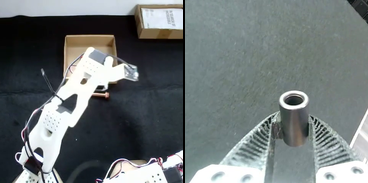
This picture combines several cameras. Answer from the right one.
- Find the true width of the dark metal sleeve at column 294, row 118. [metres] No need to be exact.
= 0.02
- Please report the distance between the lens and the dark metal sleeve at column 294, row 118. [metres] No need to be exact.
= 0.11
